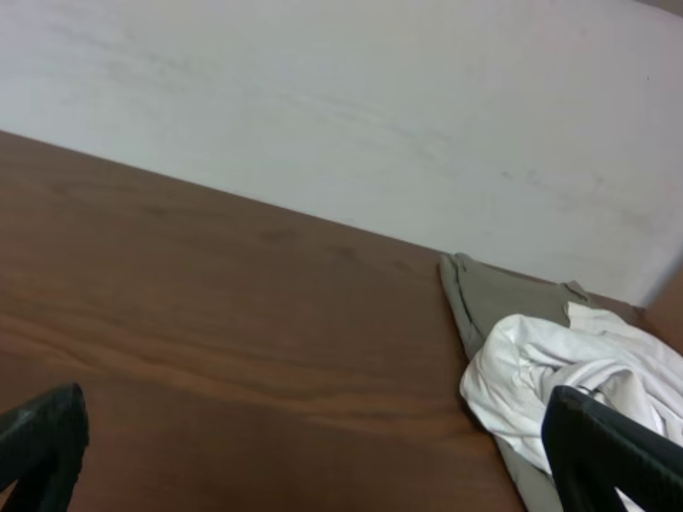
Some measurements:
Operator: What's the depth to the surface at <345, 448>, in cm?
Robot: ~31.8 cm
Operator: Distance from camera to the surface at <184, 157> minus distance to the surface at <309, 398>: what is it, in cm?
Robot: ~23.7 cm
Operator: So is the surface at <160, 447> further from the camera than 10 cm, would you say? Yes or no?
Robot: yes
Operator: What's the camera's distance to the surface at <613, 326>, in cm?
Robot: ~52.6 cm
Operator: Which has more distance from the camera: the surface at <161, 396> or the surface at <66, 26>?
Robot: the surface at <66, 26>
